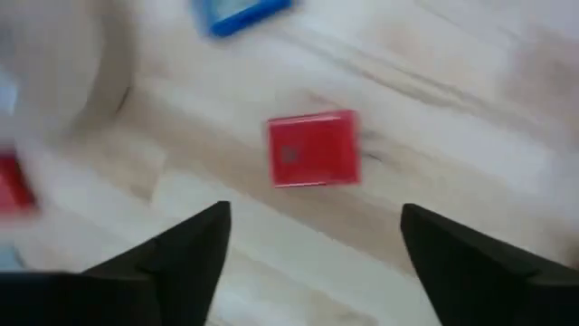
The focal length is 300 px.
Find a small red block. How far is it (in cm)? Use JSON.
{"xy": [314, 159], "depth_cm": 17.5}
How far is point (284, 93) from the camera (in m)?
0.198
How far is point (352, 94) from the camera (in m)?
0.190
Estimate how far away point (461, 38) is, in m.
0.174
